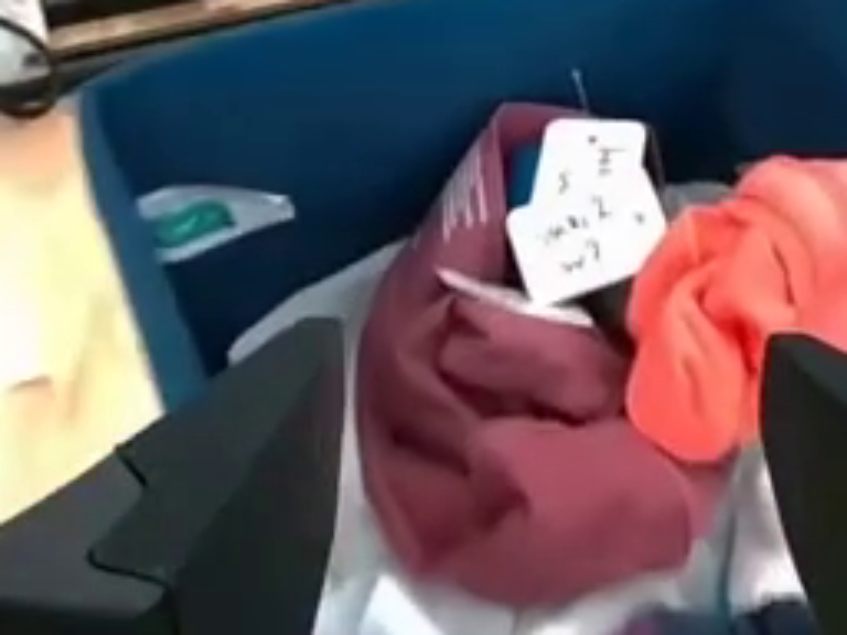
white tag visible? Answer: yes
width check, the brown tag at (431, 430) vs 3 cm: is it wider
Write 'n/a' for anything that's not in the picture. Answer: n/a
